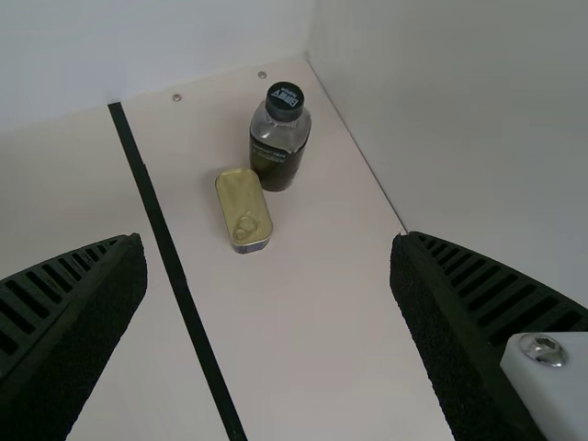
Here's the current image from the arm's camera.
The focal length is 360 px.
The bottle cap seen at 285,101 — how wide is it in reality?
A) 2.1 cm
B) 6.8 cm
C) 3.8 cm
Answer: C)
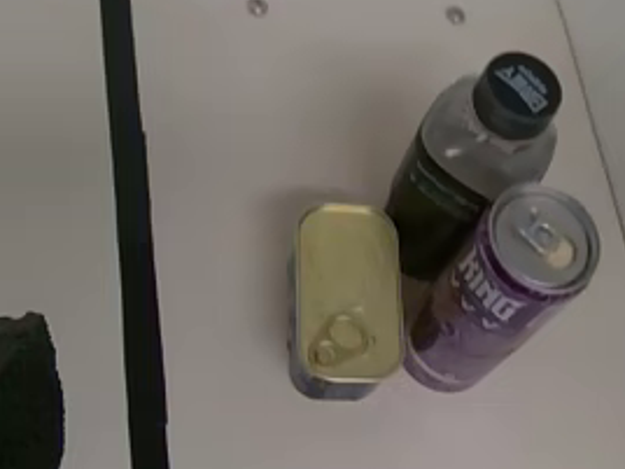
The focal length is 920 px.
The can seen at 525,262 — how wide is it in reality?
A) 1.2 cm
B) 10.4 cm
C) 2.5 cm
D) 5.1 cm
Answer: D)
